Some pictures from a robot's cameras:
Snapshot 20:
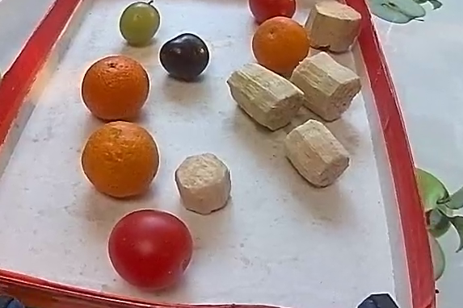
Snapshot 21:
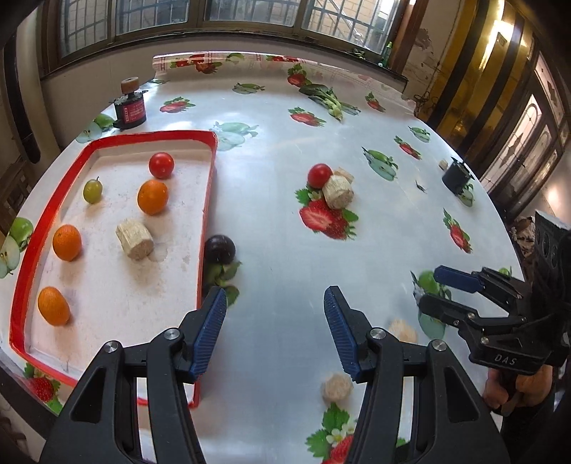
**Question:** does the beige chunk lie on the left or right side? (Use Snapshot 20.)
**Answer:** Right.

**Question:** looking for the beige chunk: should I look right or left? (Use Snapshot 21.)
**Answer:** Left.

